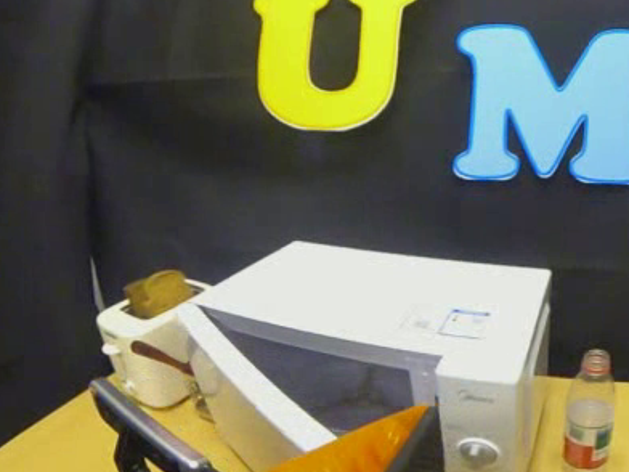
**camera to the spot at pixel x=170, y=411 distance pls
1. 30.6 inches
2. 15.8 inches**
1. 30.6 inches

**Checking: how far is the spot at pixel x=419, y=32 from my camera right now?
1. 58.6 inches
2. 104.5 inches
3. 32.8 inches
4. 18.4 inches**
3. 32.8 inches

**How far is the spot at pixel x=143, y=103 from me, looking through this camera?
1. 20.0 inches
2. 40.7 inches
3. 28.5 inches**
2. 40.7 inches

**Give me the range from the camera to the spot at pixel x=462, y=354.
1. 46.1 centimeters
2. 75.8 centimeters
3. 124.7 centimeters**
1. 46.1 centimeters

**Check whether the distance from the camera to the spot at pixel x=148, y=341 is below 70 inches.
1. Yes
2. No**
1. Yes

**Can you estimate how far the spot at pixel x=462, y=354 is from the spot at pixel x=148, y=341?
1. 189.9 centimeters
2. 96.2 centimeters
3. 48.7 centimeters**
3. 48.7 centimeters

